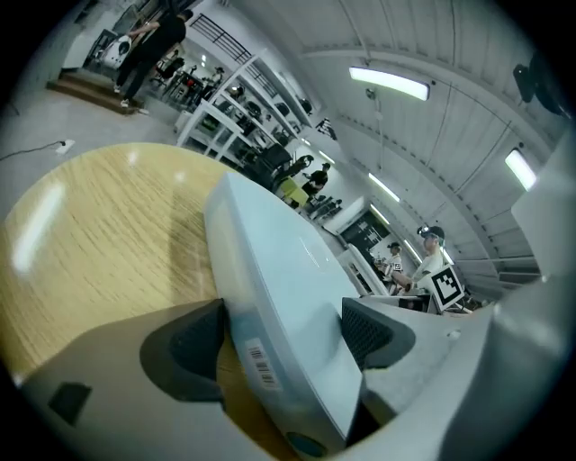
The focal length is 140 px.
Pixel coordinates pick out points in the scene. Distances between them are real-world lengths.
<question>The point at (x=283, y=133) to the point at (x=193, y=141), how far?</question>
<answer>1971 mm</answer>
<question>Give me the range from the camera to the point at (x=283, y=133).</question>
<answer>2817 mm</answer>
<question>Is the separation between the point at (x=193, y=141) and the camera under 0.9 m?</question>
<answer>No</answer>
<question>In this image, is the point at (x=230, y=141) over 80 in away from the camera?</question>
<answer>No</answer>
